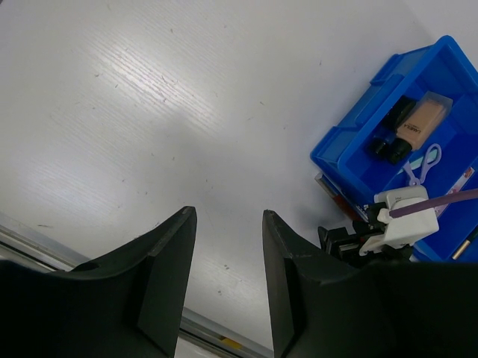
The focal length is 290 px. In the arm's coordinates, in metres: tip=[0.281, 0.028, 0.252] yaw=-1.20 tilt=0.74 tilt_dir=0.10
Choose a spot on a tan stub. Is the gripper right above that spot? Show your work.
Tan stub: pixel (422, 123)
Going straight down, the gripper lands at: (192, 161)
Offset right in the picture ≈ 0.273 m
Offset up in the picture ≈ 0.051 m
Picture right, in the arm's axes = (cos(yaw), sin(yaw)) = (cos(-1.20), sin(-1.20)) = (0.362, -0.932)
Picture up, in the arm's axes = (-sin(yaw), cos(yaw)) = (0.932, 0.362)
Move = offset right × picture right + offset up × picture up = 0.273 × (0.362, -0.932) + 0.051 × (0.932, 0.362) = (0.146, -0.236) m
Goal = tip + move = (0.281, 0.028) + (0.146, -0.236) = (0.427, -0.208) m
Distance to move = √(0.146² + (-0.236)²) = 0.278 m
Lined up (within 0.02 m)? 0.278 ≥ 0.02, so no
